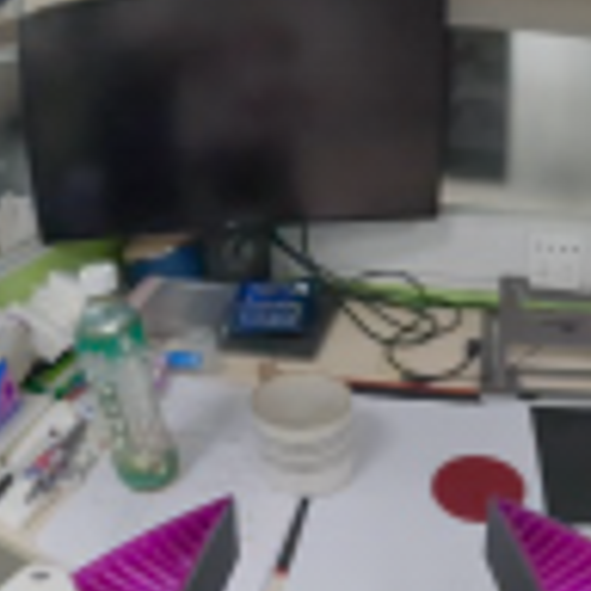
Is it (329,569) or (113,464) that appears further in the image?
(113,464)

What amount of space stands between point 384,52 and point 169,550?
0.624m

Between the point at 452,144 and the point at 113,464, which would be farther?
the point at 452,144

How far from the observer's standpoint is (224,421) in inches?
22.59

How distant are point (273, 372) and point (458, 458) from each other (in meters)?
0.262

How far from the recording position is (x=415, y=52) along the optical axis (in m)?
0.610

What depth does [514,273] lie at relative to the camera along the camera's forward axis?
0.750m

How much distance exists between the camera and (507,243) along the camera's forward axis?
734 mm

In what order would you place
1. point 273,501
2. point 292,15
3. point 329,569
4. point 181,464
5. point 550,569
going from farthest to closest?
point 292,15
point 181,464
point 273,501
point 329,569
point 550,569

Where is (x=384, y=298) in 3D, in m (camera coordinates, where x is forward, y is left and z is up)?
(0.805, -0.133, -0.004)

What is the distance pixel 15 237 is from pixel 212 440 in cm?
39.6

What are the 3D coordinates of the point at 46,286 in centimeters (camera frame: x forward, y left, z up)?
(69.9, 35.1, 1.3)

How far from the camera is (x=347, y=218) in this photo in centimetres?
71.0

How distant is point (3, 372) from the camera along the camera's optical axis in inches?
21.07

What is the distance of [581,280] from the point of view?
0.711 m

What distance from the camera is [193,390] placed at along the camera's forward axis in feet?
2.055

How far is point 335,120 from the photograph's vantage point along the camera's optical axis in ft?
2.130

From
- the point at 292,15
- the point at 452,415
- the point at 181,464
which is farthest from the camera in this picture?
the point at 292,15

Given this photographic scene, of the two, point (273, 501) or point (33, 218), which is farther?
point (33, 218)

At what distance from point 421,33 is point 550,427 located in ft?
1.604

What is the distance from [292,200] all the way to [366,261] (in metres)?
0.180

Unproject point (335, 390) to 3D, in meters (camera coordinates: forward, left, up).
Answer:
(0.478, -0.035, -0.085)

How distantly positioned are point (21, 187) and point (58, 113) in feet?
0.393
